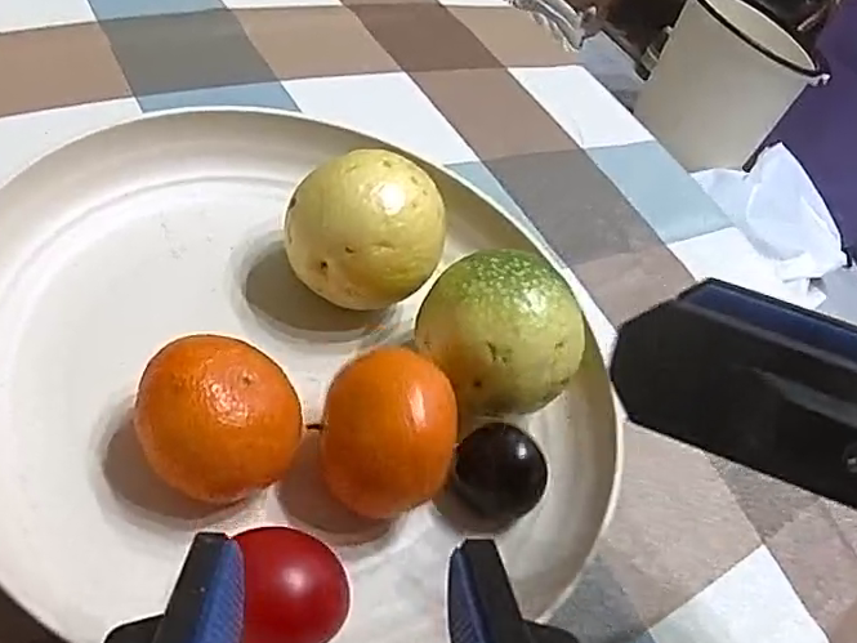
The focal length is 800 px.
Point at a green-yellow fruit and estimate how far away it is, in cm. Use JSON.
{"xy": [503, 334], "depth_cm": 20.5}
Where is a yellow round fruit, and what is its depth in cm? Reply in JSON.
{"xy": [365, 231], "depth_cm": 21.6}
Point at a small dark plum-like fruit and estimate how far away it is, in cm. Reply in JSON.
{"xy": [500, 472], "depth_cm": 20.5}
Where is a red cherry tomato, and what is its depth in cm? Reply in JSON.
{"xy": [290, 594], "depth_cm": 16.1}
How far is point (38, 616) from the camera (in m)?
0.145
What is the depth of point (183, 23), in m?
0.337
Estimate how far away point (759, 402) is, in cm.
10.0
